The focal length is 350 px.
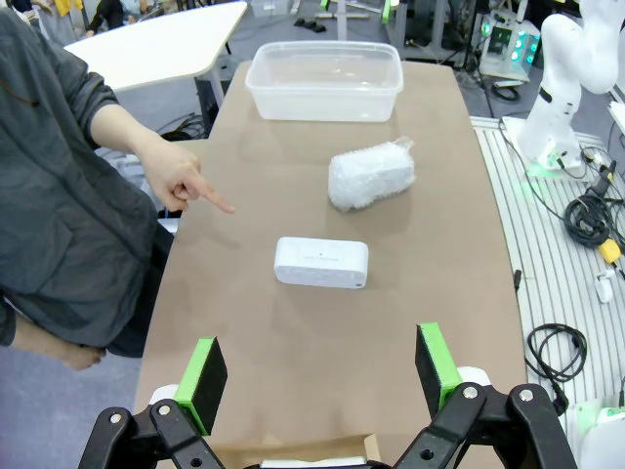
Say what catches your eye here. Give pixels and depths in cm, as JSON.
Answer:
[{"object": "ribbed floor plate", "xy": [531, 264], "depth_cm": 69.8}]

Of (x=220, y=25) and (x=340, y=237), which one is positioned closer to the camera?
(x=340, y=237)

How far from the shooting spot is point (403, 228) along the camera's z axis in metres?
0.603

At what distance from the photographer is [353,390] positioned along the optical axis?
467mm

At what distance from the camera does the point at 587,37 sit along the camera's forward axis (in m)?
0.490

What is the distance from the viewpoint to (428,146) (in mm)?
706

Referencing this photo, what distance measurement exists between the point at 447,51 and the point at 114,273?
9.027ft

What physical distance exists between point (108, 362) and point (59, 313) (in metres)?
1.050

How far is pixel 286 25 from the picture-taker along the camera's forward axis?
2900 mm

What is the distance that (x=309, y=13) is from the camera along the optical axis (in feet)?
9.964

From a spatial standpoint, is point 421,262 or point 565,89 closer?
point 421,262

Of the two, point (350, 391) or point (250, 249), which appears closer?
point (350, 391)

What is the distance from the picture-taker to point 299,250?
507 mm

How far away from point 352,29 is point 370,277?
2.955m

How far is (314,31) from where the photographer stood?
277.6 centimetres

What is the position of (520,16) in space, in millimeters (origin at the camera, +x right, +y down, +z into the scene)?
(1541, -1676, 1951)

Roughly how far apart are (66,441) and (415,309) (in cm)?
165.0

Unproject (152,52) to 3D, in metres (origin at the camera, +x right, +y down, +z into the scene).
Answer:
(-0.569, -0.660, 1.035)
